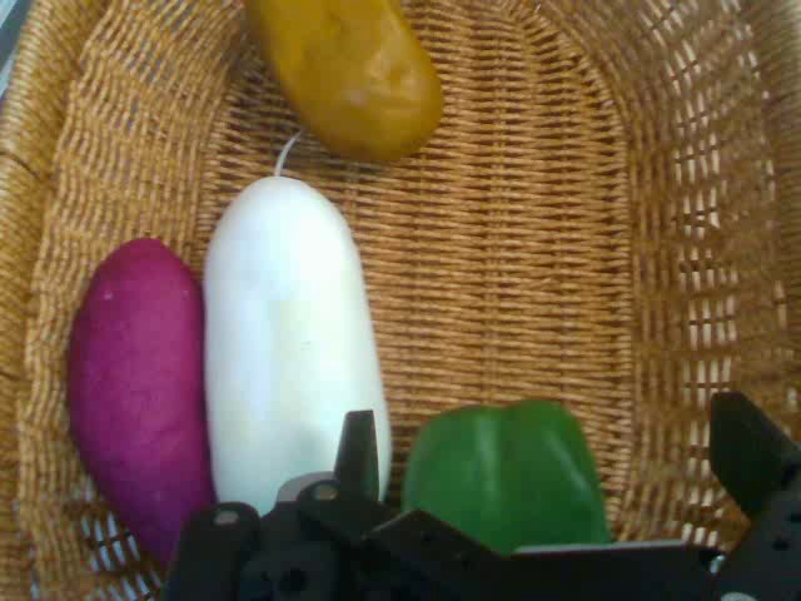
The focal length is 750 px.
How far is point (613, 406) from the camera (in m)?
0.278
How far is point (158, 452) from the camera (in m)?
0.236
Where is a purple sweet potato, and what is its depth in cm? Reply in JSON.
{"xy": [137, 382], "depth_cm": 23.8}
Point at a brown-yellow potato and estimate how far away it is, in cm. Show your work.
Pixel: (346, 74)
Opposite edges: (287, 98), (412, 32)
Span in pixels = √((412 − 287)² + (98 − 32)²) = 141 px
Actual span ≈ 5.1 cm
Distance = focal length × actual span / span in pixels = 750 × 5.1 / 141 = 27.1 cm
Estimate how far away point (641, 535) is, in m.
0.266
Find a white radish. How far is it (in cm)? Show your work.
Pixel: (290, 338)
Opposite edges: (205, 351), (371, 331)
Span in pixels = √((371 − 205)² + (351 − 331)²) = 167 px
Actual span ≈ 5.6 cm
Distance = focal length × actual span / span in pixels = 750 × 5.6 / 167 = 25.1 cm
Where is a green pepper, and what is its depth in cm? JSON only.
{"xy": [507, 476], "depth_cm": 22.5}
